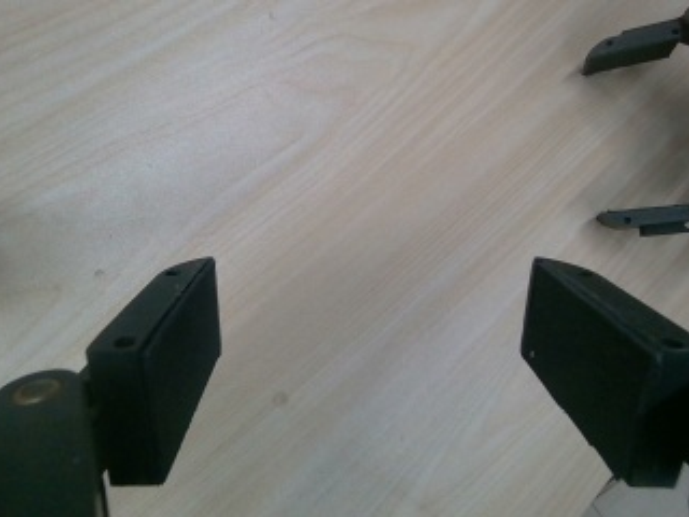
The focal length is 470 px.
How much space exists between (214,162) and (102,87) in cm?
4.9

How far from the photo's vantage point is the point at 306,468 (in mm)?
191

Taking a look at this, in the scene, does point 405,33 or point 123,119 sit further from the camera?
point 405,33

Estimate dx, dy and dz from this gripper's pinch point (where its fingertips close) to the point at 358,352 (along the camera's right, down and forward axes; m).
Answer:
(0.001, 0.033, 0.088)

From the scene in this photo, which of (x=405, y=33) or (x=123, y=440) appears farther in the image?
(x=405, y=33)

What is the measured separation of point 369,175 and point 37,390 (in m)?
0.17

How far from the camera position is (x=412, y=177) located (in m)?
0.22

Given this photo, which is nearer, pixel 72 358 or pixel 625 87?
pixel 72 358

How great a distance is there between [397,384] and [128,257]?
124 mm

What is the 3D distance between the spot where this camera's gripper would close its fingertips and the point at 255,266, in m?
0.09

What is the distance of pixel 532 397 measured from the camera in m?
0.23

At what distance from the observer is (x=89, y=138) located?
6.71 inches

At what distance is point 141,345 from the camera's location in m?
0.07

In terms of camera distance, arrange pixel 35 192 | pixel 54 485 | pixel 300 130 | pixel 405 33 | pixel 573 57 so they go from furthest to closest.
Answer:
1. pixel 573 57
2. pixel 405 33
3. pixel 300 130
4. pixel 35 192
5. pixel 54 485

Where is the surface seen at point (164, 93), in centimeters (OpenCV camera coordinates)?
(-7.1, -6.5, 18.1)

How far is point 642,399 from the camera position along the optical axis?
69 millimetres

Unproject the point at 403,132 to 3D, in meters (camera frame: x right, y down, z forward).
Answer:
(0.027, -0.058, 0.217)

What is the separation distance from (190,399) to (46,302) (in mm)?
110

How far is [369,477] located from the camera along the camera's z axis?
0.656 ft

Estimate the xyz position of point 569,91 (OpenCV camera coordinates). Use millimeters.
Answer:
(120, -90, 254)

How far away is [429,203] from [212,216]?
99 millimetres

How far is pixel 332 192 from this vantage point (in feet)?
0.67

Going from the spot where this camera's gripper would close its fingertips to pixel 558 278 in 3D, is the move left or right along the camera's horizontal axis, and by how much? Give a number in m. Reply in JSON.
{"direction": "right", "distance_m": 0.036}

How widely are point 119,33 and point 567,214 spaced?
0.23 meters

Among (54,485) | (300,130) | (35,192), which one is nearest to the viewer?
(54,485)

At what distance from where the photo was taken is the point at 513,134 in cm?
24.0

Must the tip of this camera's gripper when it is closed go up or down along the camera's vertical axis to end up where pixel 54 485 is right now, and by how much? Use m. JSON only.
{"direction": "down", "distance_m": 0.017}
